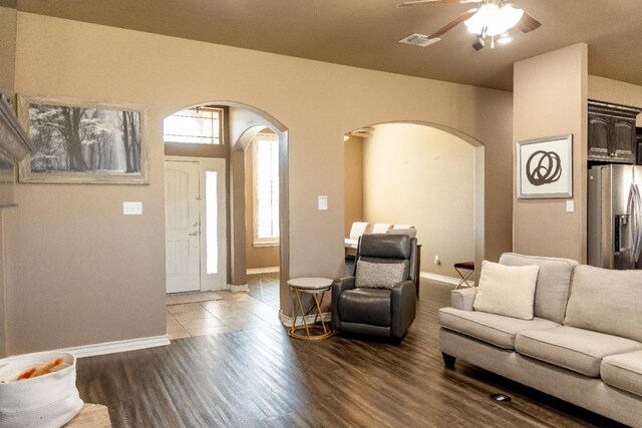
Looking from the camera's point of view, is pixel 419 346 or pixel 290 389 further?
pixel 419 346

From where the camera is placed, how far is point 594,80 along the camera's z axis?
564 centimetres

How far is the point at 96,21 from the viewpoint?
389 centimetres

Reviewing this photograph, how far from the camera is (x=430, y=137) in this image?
7.79 meters

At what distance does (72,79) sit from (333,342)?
3411mm

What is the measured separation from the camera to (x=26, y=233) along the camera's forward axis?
3.70 meters

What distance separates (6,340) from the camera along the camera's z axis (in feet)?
11.6

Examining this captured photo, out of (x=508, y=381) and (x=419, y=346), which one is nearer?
(x=508, y=381)

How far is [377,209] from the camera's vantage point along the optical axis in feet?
30.0

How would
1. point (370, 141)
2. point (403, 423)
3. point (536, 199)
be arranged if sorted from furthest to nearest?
1. point (370, 141)
2. point (536, 199)
3. point (403, 423)

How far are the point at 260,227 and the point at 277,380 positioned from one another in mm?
5632

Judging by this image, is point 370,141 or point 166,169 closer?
point 166,169

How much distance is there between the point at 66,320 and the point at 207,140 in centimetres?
364

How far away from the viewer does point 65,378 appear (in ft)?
3.72

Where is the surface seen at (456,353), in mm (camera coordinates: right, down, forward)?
(1084, 1112, 3473)

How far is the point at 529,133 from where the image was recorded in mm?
4949

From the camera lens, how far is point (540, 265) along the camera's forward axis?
3506 millimetres

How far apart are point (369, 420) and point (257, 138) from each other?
267 inches

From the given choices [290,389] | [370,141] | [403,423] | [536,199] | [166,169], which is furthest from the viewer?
[370,141]

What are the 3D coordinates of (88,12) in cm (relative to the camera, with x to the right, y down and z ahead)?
(-197, -171, 369)

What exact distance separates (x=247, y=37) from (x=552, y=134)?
11.1 ft

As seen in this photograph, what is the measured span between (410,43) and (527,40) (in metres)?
1.15

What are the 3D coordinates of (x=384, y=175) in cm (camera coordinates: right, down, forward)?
(131, -78, 896)
